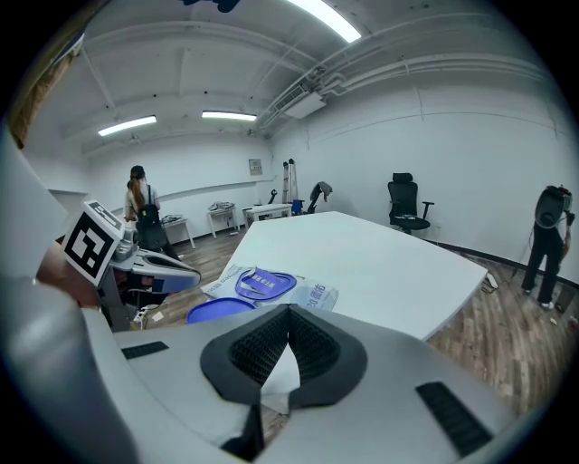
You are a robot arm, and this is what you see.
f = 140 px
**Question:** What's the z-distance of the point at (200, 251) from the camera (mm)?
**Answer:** Approximately 2695 mm.

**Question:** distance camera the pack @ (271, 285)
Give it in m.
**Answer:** Roughly 0.213 m.

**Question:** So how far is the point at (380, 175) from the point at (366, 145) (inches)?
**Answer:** It's about 25.9 in.

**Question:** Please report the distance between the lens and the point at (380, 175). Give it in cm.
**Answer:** Somewhere near 215.3 cm.

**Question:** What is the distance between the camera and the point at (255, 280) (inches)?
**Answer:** About 8.9 in from the camera.

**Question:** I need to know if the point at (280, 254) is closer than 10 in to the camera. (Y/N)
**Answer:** N

